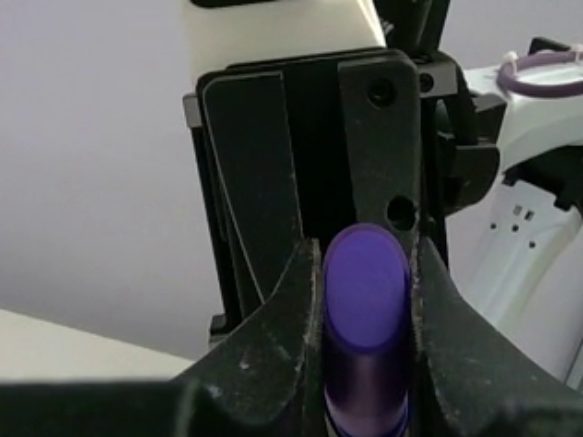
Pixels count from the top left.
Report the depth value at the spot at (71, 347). Its depth is about 0.785 m.
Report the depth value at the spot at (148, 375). Its depth is about 0.777 m.
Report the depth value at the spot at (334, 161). Its depth is about 0.201 m.
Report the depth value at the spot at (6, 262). Its depth is about 0.882 m.
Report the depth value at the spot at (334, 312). Its depth is about 0.115 m.
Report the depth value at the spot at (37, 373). Its depth is about 0.731 m.
